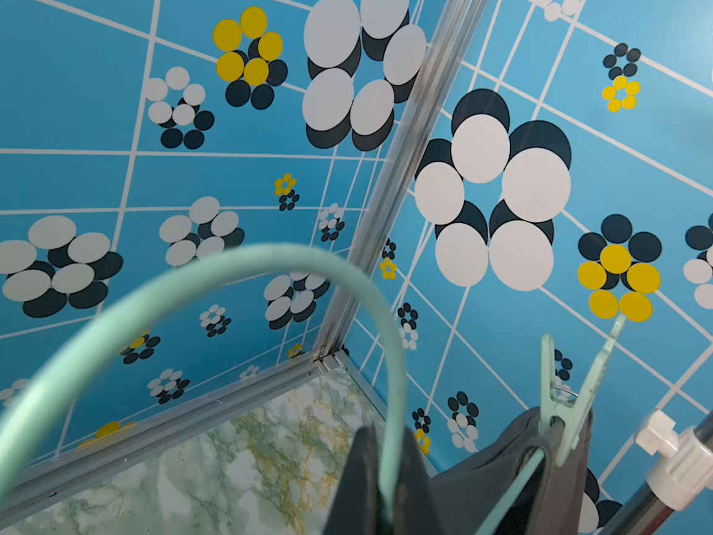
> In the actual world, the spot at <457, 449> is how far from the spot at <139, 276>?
Best guess: 52.8 cm.
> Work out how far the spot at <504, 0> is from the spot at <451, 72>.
Straight line: 10.7 cm.
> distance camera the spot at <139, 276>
Maybe 49.4 cm.
